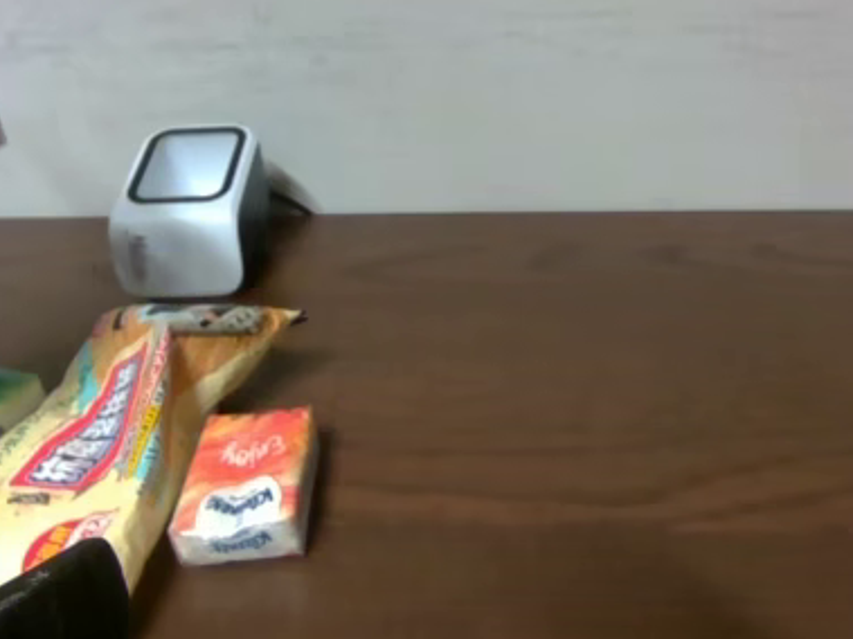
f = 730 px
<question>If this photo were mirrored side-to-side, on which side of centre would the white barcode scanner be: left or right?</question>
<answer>right</answer>
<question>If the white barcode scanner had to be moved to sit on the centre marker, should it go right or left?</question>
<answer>right</answer>
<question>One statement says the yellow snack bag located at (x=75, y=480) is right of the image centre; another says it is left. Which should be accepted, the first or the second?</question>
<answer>the second</answer>
